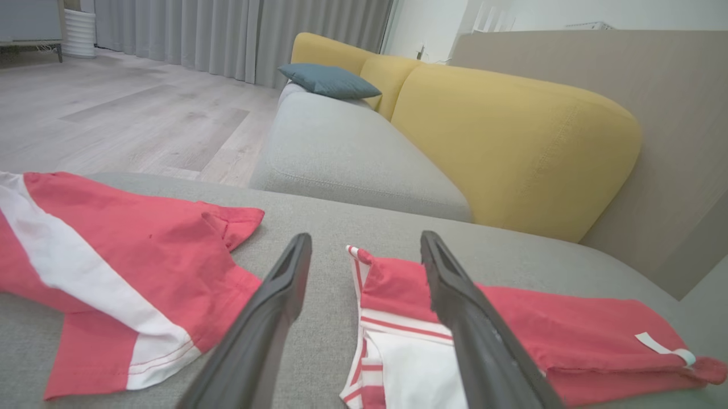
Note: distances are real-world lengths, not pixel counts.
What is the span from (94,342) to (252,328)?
190mm

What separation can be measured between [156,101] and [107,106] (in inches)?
12.61

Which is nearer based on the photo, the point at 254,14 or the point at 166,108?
the point at 166,108

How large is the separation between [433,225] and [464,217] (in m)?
0.310

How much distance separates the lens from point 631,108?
2.385 feet

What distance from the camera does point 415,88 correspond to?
53.48 inches

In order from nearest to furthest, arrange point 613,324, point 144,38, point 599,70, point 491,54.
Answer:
point 613,324 → point 599,70 → point 491,54 → point 144,38

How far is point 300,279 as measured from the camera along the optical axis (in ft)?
0.282

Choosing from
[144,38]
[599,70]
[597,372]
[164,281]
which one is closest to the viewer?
[164,281]

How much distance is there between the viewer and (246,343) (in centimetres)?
6.1

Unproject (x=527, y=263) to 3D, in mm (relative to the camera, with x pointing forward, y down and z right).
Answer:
(429, 72, 254)

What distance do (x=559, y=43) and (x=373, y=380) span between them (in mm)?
1293

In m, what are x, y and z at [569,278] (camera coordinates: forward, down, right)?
(0.426, 0.096, 0.321)

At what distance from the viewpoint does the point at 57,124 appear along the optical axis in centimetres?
116.4

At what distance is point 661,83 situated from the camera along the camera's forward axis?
0.663 m

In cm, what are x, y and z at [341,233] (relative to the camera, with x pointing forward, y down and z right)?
(36.3, 2.1, -2.9)

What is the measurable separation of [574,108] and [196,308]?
77.4 centimetres

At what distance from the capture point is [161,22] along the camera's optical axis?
9.336 ft

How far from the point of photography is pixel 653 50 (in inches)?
27.03

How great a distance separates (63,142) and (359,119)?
1.209 metres

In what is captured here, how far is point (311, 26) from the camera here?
314.0cm

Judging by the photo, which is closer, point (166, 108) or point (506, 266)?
point (506, 266)

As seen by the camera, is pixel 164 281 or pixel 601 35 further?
pixel 601 35
